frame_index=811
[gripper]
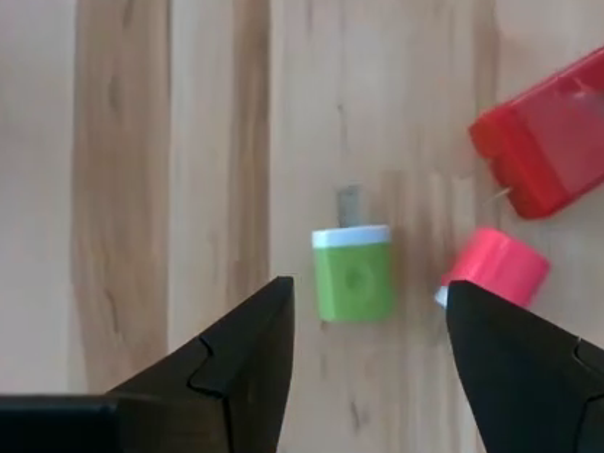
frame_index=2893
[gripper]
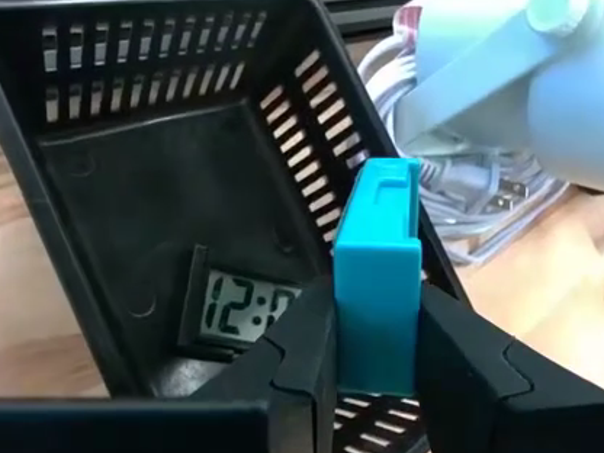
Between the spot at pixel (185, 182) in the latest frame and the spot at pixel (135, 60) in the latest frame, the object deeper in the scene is the spot at pixel (185, 182) in the latest frame.
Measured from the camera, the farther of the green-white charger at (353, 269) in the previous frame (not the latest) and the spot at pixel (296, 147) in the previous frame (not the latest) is the spot at pixel (296, 147) in the previous frame (not the latest).
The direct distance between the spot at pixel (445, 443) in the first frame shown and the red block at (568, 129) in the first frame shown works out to 5.3 inches.
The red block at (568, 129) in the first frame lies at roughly 6.6 inches from the camera.
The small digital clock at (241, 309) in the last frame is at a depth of 6.4 inches.
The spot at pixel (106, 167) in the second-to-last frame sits 8.2 inches from the camera.
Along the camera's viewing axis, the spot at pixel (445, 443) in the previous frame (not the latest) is 7.6 inches out.
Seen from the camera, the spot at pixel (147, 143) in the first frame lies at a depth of 8.2 inches.
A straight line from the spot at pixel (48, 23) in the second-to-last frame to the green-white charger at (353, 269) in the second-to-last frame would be 6.9 inches long.
